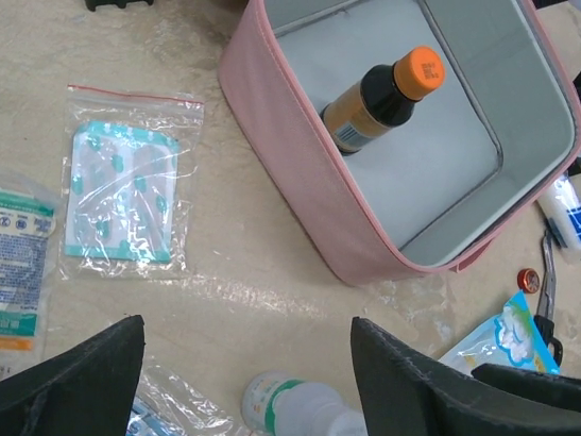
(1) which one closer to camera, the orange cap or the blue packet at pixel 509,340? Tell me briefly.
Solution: The nearer one is the orange cap.
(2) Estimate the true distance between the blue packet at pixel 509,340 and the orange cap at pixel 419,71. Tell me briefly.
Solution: 26.6 cm
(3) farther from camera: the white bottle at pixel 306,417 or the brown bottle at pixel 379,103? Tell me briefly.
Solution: It's the brown bottle.
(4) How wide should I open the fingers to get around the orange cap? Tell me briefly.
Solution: Best guess: 3.2 cm.
